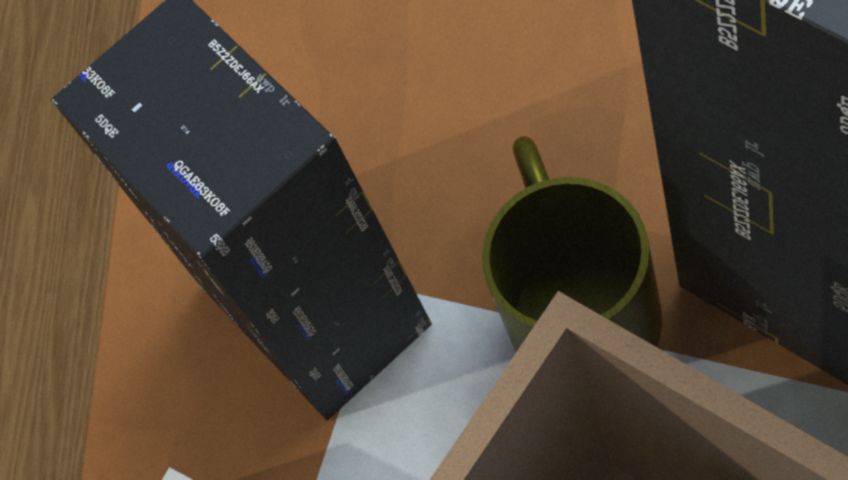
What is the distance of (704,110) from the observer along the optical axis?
24.65 inches

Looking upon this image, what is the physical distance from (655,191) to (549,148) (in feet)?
0.175

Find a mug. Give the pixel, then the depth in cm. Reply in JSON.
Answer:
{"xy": [569, 252], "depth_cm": 82.0}

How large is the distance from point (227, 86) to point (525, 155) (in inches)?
6.08

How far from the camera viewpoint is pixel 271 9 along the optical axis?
0.906 metres

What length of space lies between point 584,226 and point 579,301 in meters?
0.038

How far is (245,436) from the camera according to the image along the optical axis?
821 mm

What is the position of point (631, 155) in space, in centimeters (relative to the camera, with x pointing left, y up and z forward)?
(-9.4, 3.8, 84.0)

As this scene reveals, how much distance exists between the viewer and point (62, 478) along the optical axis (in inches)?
72.34

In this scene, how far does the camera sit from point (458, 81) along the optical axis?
34.30 inches

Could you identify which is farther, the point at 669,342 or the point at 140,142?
the point at 669,342

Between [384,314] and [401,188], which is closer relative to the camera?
[384,314]

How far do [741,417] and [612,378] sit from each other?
0.195ft

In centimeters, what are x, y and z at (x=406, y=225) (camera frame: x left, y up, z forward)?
(0.8, 0.7, 84.7)

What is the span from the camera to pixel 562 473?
0.720 m

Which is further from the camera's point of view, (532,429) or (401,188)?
(401,188)

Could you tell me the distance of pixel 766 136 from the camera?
0.612m

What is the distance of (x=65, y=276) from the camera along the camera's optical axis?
1925mm
